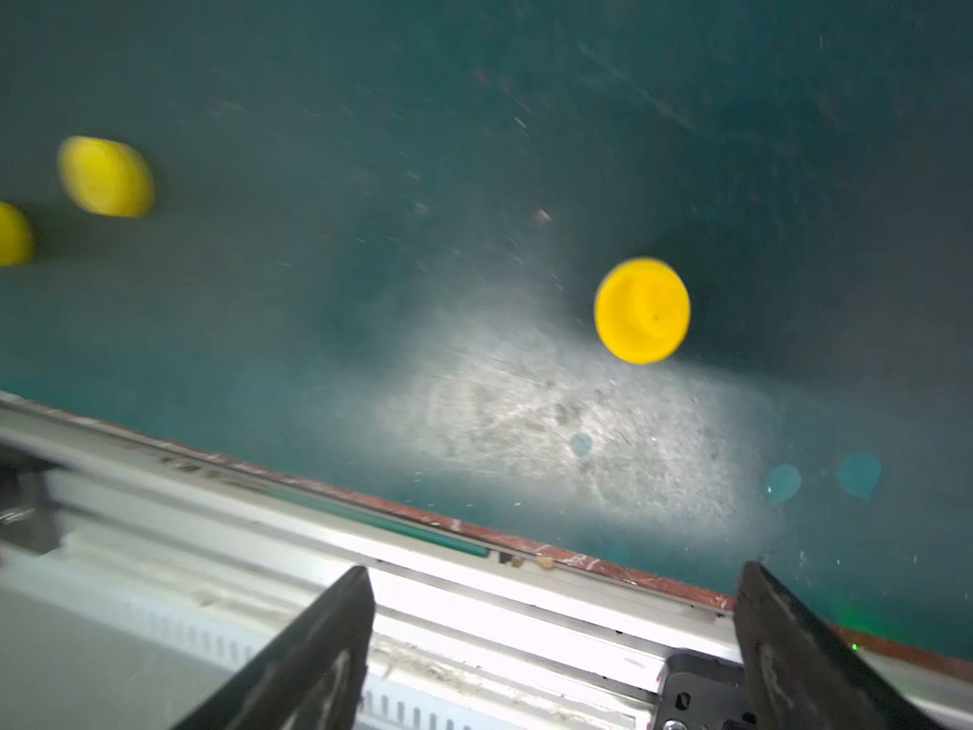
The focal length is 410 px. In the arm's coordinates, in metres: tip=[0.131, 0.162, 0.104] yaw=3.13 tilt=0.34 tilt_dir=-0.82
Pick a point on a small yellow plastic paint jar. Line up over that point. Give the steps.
Small yellow plastic paint jar: pixel (641, 309)
Where the gripper would land: (597, 431)
Error right in the picture ~ 0.016 m
Error up in the picture ~ 0.055 m
Picture right, in the arm's axes = (cos(yaw), sin(yaw)) = (cos(3.13), sin(3.13)) = (-1.000, 0.012)
Picture up, in the arm's axes = (-sin(yaw), cos(yaw)) = (-0.012, -1.000)
Move = error right * picture right + error up * picture up = 0.016 * (-1.000, 0.012) + 0.055 * (-0.012, -1.000) = (-0.017, -0.055) m
Target = tip + move = (0.131, 0.162) + (-0.017, -0.055) = (0.114, 0.107) m
Distance to move = sqrt((-0.017)**2 + (-0.055)**2) = 0.058 m
Lined up before the move (within 0.02 m)? 0.058 >= 0.02, so no
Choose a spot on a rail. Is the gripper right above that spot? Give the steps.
Rail: pixel (520, 607)
Where the gripper would land: (597, 431)
Error right in the picture ~ -0.038 m
Error up in the picture ~ -0.097 m
Picture right, in the arm's axes = (cos(yaw), sin(yaw)) = (cos(3.13), sin(3.13)) = (-1.000, 0.012)
Picture up, in the arm's axes = (-sin(yaw), cos(yaw)) = (-0.012, -1.000)
Move = error right * picture right + error up * picture up = -0.038 * (-1.000, 0.012) + (-0.097) * (-0.012, -1.000) = (0.039, 0.097) m
Target = tip + move = (0.131, 0.162) + (0.039, 0.097) = (0.170, 0.259) m
Distance to move = sqrt(0.039**2 + 0.097**2) = 0.105 m
Lined up (within 0.02 m)? 0.105 >= 0.02, so no
